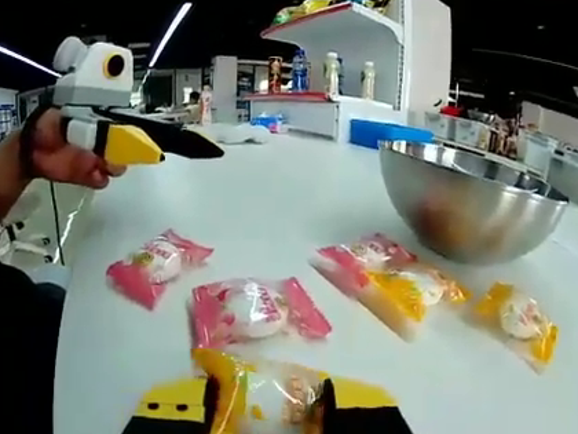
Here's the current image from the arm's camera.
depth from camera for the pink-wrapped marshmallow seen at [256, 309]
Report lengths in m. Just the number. 0.142
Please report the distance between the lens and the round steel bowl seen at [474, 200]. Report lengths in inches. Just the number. 6.5
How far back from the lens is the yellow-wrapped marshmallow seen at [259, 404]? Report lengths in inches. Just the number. 3.2
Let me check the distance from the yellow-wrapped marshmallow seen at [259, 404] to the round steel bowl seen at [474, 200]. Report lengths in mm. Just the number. 174
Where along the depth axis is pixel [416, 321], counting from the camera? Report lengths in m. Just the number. 0.163
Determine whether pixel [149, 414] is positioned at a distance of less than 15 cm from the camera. yes
